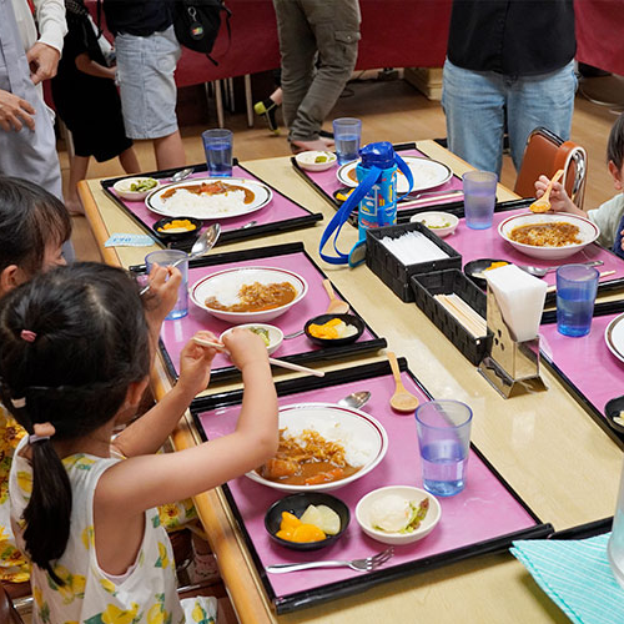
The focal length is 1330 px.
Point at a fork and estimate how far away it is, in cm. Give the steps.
Pixel: (337, 563)
Edges: (267, 569), (392, 555)
Size in pixels = sqrt((392 - 267)^2 + (569 - 555)^2) = 126 px
True size: about 13.7 cm
Depth = focal length * true size / size in pixels = 1330 * 13.7 / 126 = 144.6 cm
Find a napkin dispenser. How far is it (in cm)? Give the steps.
Pixel: (513, 331)
Edges: (513, 265), (513, 393)
Size in pixels = 393 - 265 = 128 px
True size: about 16.9 cm
Depth = focal length * true size / size in pixels = 1330 * 16.9 / 128 = 175.6 cm
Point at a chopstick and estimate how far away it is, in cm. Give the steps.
Pixel: (271, 360)
Edges: (192, 338), (325, 375)
Size in pixels = sqrt((325 - 192)^2 + (375 - 338)^2) = 138 px
True size: about 17.2 cm
Depth = focal length * true size / size in pixels = 1330 * 17.2 / 138 = 165.8 cm
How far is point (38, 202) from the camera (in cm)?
190.2
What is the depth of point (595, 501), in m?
1.563
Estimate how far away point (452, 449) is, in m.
1.554
